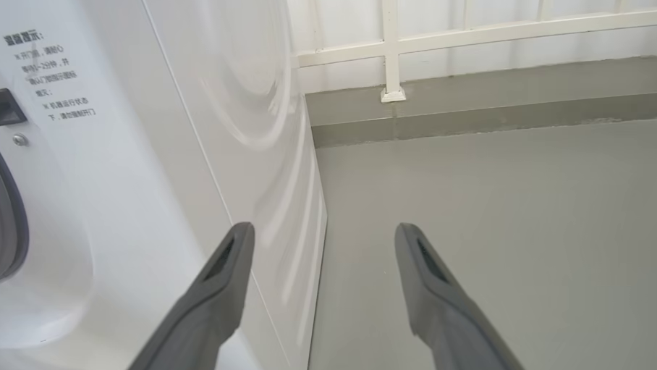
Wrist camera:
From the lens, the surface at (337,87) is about 131.2 centimeters away.
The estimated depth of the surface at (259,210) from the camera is 37.7 centimeters.
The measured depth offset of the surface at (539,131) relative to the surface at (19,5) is 87.4 centimeters.
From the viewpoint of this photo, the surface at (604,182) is 81.3 centimeters away.
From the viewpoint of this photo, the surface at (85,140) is 20.4 centimeters away.
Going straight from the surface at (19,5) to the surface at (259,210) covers 25.2 centimeters.
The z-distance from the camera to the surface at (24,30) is 17.1 centimeters.
